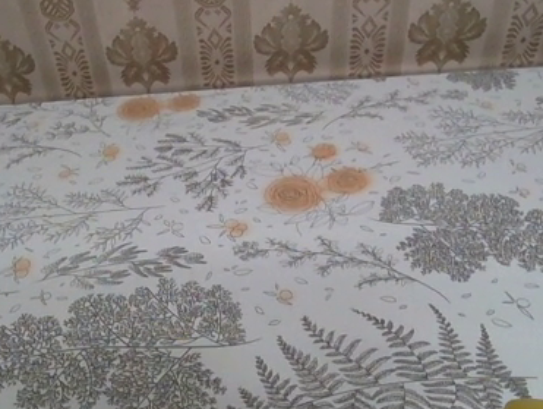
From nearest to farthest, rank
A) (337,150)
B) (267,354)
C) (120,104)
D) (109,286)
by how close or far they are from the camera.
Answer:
(267,354)
(109,286)
(337,150)
(120,104)

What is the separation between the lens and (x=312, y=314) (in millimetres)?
334

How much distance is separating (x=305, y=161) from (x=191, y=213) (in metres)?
0.100

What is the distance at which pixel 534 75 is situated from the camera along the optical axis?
528mm

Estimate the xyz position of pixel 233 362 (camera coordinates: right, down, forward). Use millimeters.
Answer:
(-21, 86, 310)

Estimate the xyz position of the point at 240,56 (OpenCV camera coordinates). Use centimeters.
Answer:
(-3.1, -14.2, 55.2)

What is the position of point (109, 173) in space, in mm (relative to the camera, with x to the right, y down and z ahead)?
(-129, -24, 440)

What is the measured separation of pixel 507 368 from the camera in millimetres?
306

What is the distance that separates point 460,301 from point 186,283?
0.161m

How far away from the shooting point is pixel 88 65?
0.546 m

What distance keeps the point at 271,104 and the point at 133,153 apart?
13.0 cm

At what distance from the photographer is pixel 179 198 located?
16.31 inches

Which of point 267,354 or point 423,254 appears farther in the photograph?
point 423,254

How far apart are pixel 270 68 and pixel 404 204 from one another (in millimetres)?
226

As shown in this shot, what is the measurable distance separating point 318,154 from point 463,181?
105 mm

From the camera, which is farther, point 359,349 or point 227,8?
point 227,8

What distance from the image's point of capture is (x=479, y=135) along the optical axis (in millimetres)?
464

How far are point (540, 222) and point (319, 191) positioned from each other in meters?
0.143

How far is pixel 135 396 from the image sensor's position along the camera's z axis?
293mm

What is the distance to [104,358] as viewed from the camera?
0.311 metres

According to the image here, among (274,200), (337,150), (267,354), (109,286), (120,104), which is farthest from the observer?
(120,104)

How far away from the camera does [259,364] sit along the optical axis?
1.013 feet

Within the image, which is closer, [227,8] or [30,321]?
[30,321]
